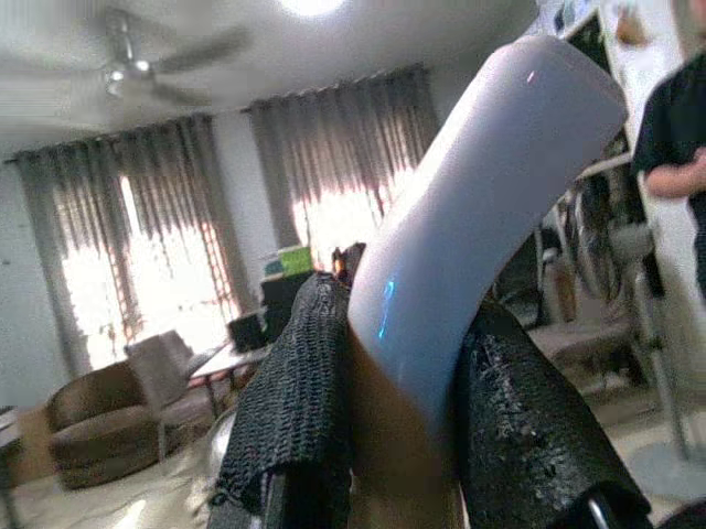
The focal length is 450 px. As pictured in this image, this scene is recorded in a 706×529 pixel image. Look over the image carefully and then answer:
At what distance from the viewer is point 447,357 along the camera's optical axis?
0.071 metres

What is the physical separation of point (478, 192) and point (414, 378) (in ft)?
0.105

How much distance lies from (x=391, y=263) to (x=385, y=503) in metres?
0.042

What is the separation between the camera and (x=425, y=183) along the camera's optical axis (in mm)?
77

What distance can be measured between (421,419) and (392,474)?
0.040 feet

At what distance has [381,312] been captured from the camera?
73 mm

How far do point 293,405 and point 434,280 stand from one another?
0.095ft

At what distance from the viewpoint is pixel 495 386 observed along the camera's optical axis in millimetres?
62

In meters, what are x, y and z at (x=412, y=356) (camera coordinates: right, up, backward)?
(0.009, -0.015, -0.071)

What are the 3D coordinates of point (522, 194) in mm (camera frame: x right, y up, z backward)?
(28, 11, -74)

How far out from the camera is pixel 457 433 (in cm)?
7.1

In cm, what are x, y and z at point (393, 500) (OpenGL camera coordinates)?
(0.7, -4.2, -7.7)

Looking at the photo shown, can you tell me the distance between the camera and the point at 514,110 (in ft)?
0.236

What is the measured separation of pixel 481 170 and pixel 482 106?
1.1 cm

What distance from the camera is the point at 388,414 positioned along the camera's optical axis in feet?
0.240

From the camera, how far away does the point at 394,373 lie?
7.2 centimetres

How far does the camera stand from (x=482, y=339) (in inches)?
2.72

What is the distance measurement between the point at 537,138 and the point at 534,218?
14 millimetres
